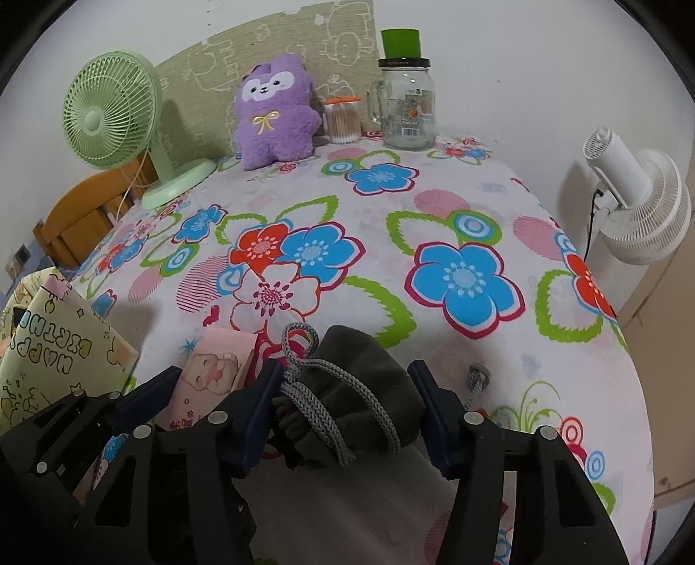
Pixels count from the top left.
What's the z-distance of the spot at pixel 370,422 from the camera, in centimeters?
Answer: 8.3 centimeters
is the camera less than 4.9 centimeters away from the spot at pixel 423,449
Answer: Nope
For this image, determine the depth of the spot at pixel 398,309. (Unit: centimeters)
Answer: 15.6 centimeters
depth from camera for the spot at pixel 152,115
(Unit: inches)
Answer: 9.8 inches
